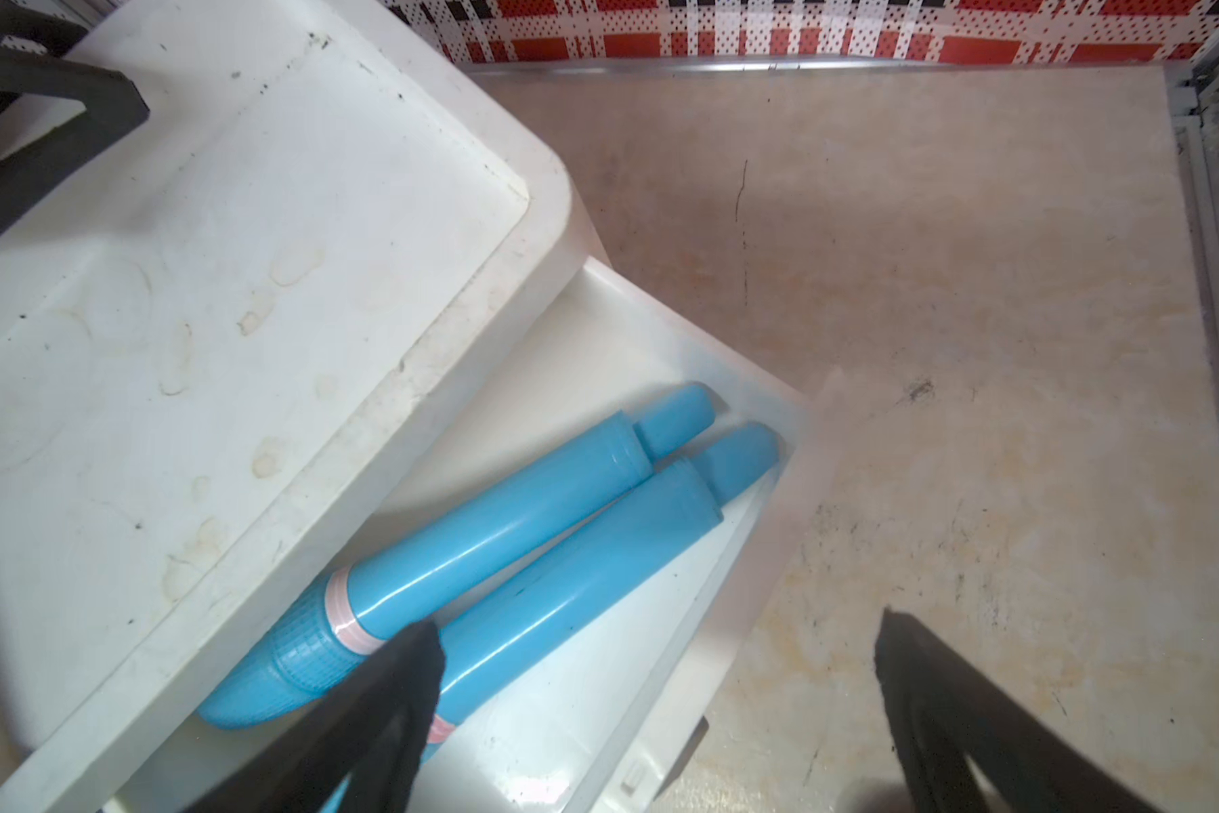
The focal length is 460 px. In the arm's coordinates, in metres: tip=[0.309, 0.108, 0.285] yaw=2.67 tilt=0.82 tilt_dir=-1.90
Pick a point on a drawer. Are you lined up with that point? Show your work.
Drawer: pixel (739, 562)
Going straight down, the gripper lands at: (683, 629)
Offset right in the picture ≈ 0.020 m
Offset up in the picture ≈ 0.019 m
Picture right, in the arm's axes = (cos(yaw), sin(yaw)) = (cos(2.67), sin(2.67)) = (-0.891, 0.454)
Picture up, in the arm's axes = (-sin(yaw), cos(yaw)) = (-0.454, -0.891)
Move = offset right × picture right + offset up × picture up = 0.020 × (-0.891, 0.454) + 0.019 × (-0.454, -0.891) = (-0.026, -0.008) m
New position = tip + move = (0.309, 0.108) + (-0.026, -0.008) = (0.283, 0.100) m
Distance to move = √((-0.026)² + (-0.008)²) = 0.027 m
Lined up (within 0.02 m)? 0.027 ≥ 0.02, so no
